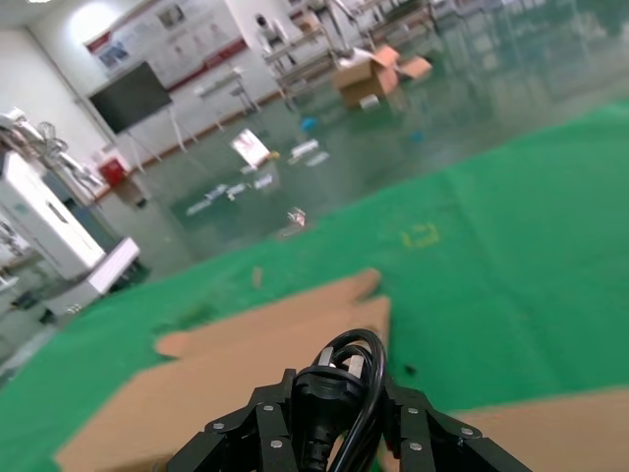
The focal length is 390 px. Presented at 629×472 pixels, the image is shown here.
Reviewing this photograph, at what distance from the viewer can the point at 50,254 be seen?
2722mm

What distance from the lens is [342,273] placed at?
18.51 inches

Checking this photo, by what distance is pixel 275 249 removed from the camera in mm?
609

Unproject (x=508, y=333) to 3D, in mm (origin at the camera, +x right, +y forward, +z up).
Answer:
(149, 297, -74)

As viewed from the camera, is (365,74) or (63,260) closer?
(63,260)

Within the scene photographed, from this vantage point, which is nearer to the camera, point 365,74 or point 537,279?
point 537,279

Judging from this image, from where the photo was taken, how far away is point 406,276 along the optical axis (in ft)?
1.343

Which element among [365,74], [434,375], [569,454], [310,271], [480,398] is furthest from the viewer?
[365,74]

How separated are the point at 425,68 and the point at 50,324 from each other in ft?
13.897

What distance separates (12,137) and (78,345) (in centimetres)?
262.8

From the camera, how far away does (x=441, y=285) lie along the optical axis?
37.4 centimetres

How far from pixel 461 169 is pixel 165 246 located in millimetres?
3126

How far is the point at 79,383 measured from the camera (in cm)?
55.6

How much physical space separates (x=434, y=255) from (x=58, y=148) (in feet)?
9.976

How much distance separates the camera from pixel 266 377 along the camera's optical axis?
1.190ft

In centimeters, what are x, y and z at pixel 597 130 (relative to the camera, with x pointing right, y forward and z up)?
(34.1, 46.2, 13.1)

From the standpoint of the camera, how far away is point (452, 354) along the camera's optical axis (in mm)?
306
